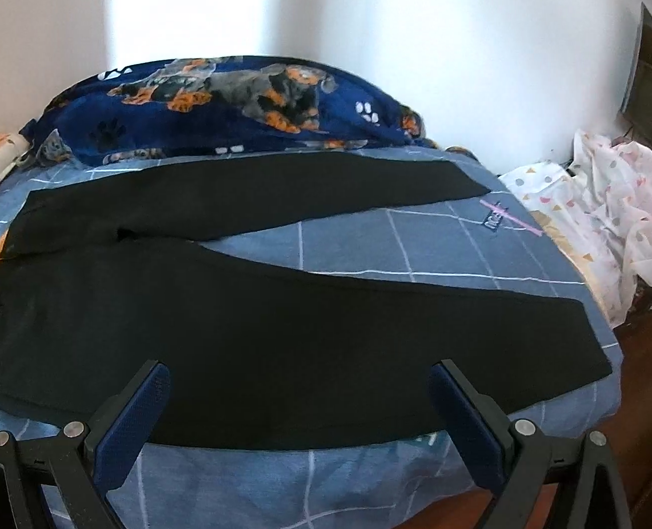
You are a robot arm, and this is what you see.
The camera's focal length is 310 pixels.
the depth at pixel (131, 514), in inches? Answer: 4.8 inches from the camera.
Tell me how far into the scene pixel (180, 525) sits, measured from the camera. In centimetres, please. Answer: The depth is 13.2 centimetres.
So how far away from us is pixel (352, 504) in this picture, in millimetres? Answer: About 170 millimetres from the camera.
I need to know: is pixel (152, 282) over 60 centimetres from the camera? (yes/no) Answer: no
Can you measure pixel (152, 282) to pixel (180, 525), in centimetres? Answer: Looks like 21.7 centimetres.
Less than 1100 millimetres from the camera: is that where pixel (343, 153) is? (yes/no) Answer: yes
